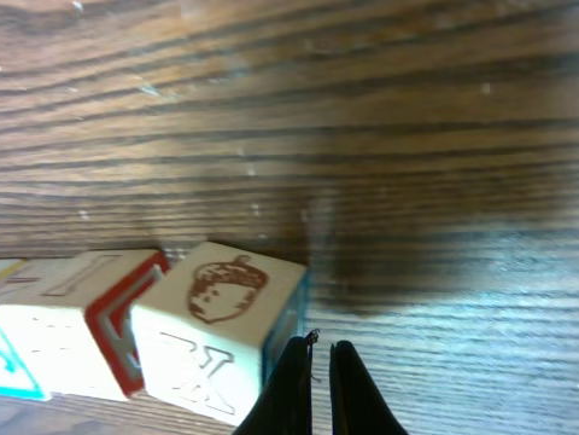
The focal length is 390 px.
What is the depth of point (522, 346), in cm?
9.5
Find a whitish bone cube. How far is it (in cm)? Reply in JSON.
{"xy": [216, 315], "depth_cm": 8.6}
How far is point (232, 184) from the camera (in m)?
0.098
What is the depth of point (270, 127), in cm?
8.9
